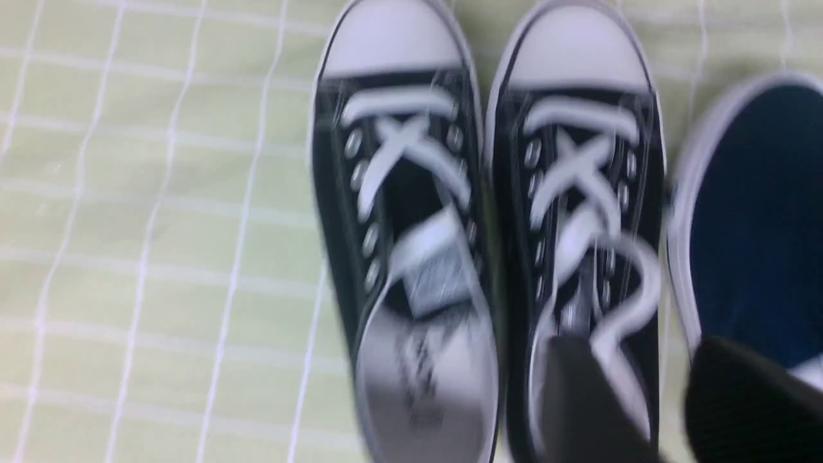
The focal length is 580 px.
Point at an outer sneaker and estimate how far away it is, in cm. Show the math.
Position in the image: (395, 142)
Edges: (324, 238), (484, 226)
Size in pixels = sqrt((484 - 324)^2 + (238 - 226)^2) = 160 px
Physical size: about 7.4 cm
Distance from the camera = focal length * physical size / size in pixels = 580 * 7.4 / 160 = 26.8 cm
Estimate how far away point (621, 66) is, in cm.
29.2
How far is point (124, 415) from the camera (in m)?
0.314
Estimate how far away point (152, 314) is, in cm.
32.3
